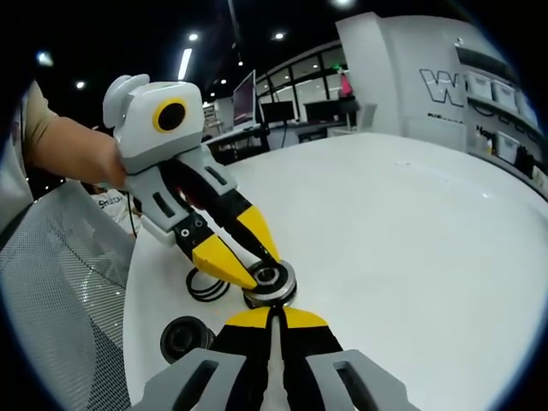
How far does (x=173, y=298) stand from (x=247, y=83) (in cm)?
79.8

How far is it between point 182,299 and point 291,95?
14.525ft

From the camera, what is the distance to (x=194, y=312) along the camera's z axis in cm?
12.7

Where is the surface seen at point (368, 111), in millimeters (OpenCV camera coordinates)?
(1031, -1175, 1593)

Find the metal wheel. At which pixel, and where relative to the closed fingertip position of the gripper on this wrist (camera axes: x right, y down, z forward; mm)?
(271, 281), offset (-7, -16, -3)

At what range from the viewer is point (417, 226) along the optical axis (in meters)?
0.17

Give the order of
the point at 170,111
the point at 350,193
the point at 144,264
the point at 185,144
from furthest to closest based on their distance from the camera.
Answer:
1. the point at 350,193
2. the point at 144,264
3. the point at 185,144
4. the point at 170,111

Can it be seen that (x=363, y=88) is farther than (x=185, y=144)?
Yes

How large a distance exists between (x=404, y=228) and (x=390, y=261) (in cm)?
6.1

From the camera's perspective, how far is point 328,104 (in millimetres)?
2349

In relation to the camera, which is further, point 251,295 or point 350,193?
point 350,193

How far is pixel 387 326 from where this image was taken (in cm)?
9.0

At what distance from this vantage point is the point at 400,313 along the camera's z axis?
94mm

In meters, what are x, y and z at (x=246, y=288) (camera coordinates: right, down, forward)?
(-0.021, 0.049, 0.117)

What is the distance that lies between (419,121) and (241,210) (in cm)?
118.4

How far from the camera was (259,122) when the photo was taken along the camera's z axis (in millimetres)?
648

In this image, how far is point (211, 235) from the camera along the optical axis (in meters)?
0.12

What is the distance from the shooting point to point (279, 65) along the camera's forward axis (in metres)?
3.03

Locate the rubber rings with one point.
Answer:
(207,292)
